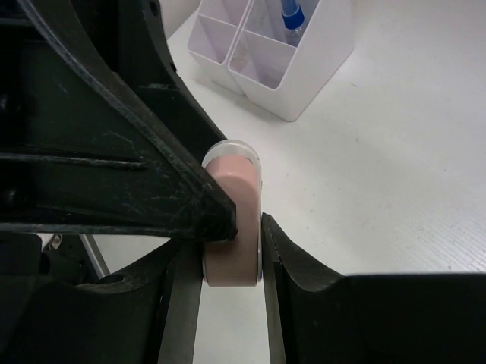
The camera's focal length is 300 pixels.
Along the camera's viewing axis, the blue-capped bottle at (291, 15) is 32.3 centimeters out.
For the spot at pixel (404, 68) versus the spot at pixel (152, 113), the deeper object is the spot at pixel (404, 68).
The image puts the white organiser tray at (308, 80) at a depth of 36.9 centimeters.
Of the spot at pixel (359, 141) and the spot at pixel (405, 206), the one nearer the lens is the spot at pixel (405, 206).
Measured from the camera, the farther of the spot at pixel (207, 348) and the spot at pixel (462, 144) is the spot at pixel (462, 144).
